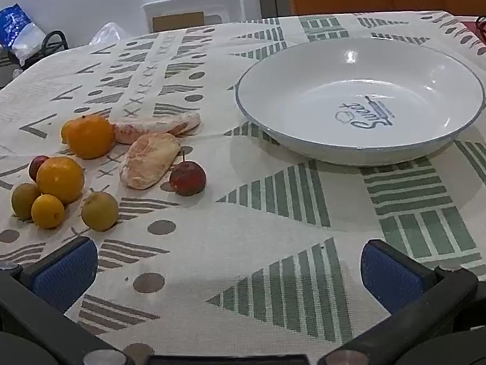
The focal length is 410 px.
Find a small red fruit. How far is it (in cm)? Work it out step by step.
Position in the image: (188, 178)
Edge pixels: (170, 178), (205, 178)
Size in the image = 205 - 170 = 35 px
Actual size ≈ 2.6 cm
Distance = focal length · actual size / size in the image = 410 · 2.6 / 35 = 30.5 cm
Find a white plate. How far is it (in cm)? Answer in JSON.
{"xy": [360, 100], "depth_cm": 36.2}
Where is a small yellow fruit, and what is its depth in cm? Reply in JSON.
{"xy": [47, 210], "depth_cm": 27.7}
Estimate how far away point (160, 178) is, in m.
0.317
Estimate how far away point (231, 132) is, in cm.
35.5
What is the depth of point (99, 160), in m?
0.357
